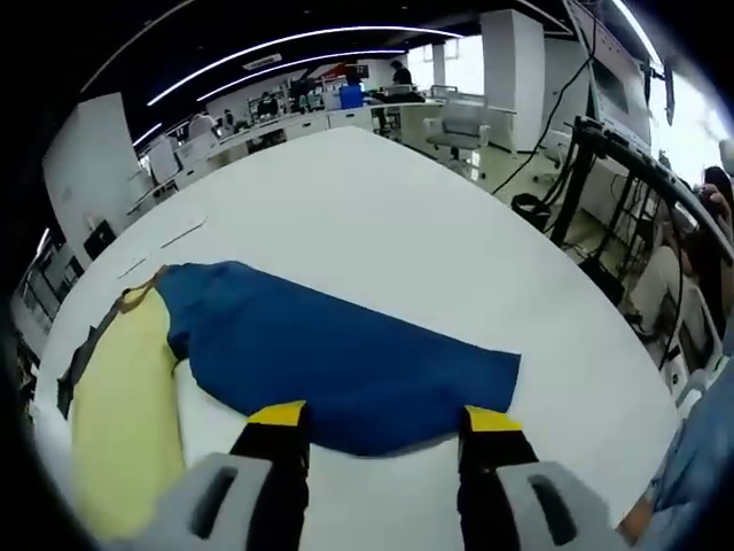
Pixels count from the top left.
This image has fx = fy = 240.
Between the point at [178, 357] and the point at [346, 457], what's closest to the camera? Format: JSON
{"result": "point at [346, 457]"}
Checking: how far is the point at [373, 429] from my camera right now, in m? Format: JSON
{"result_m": 0.115}
Tell me how far into the scene the point at [389, 110] sits, measured from the camera. (in m) Format: JSON
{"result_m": 2.928}
Compute the depth difference, the point at [304, 305] minus the point at [454, 397]. (in m) Format: JSON
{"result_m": 0.061}
Depth of the point at [278, 194] from the viewer, in m? Format: JSON
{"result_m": 0.373}
